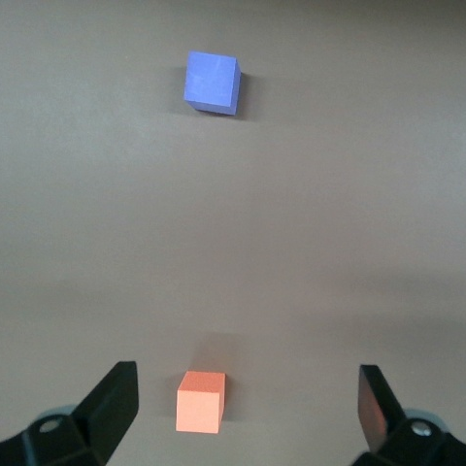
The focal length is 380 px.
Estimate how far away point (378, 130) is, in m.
0.528
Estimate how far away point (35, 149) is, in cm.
52.8
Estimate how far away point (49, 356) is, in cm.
57.3
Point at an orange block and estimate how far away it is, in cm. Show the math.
Location: (201, 401)
Opposite edges: (176, 401), (223, 403)
Span in pixels = sqrt((223 - 176)**2 + (403 - 401)**2) = 47 px
Actual span ~ 6.7 cm
Depth = focal length * actual span / span in pixels = 380 * 6.7 / 47 = 54.2 cm
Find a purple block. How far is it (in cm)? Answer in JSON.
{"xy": [212, 82], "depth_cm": 46.2}
